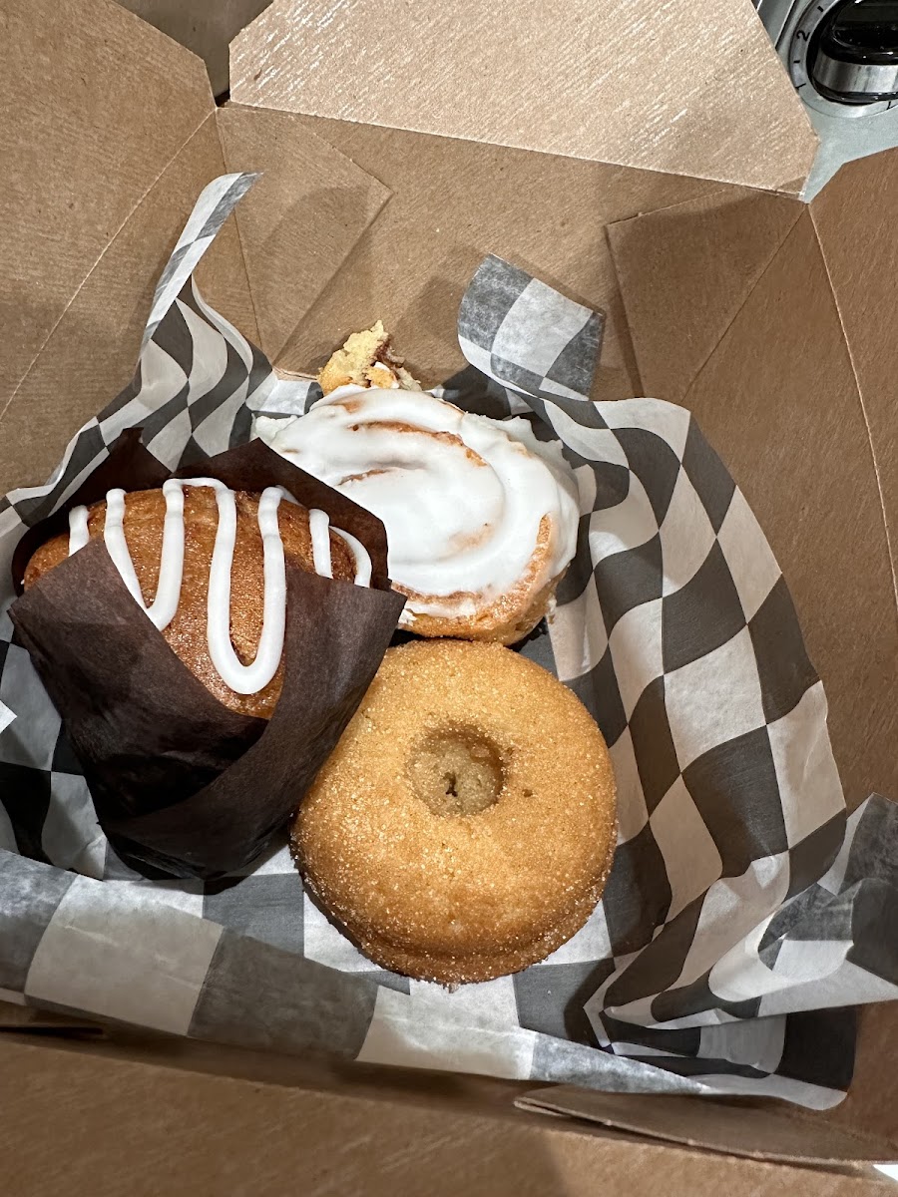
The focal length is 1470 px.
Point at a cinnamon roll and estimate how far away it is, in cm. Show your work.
Pixel: (445, 503)
Edge pixels: (321, 400), (553, 592)
Apparent size = √((553 − 321)² + (592 − 400)²) = 301 px
Real size ≈ 7.7 cm
Depth = focal length × real size ÷ apparent size = 1470 × 7.7 ÷ 301 = 37.6 cm
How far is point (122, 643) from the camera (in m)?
0.307
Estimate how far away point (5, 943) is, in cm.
29.3
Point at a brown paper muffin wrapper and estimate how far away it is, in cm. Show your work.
Pixel: (164, 710)
Edge pixels: (175, 875), (228, 451)
Apparent size = √((228 − 175)² + (875 − 451)²) = 427 px
Real size ≈ 9.3 cm
Depth = focal length × real size ÷ apparent size = 1470 × 9.3 ÷ 427 = 32.0 cm
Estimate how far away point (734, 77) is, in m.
0.362
